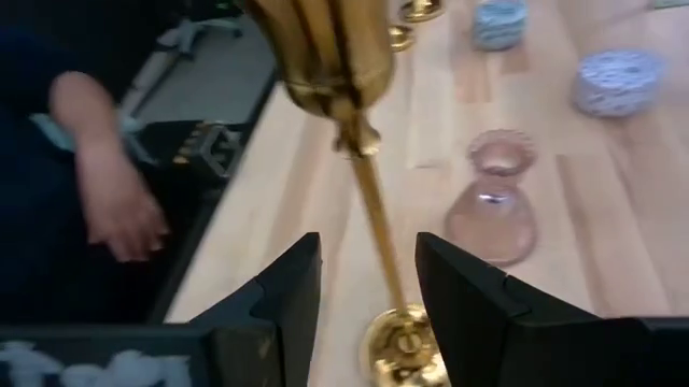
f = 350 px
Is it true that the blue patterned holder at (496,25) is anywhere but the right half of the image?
No
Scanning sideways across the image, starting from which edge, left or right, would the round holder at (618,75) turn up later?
Left
